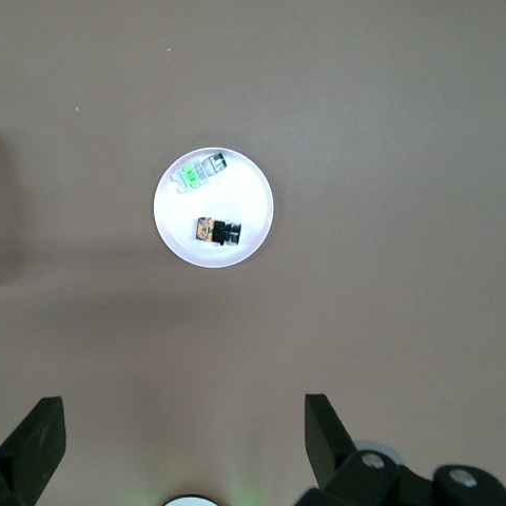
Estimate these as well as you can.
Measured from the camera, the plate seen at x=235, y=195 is 25 in away.
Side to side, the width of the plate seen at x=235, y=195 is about 7 in.
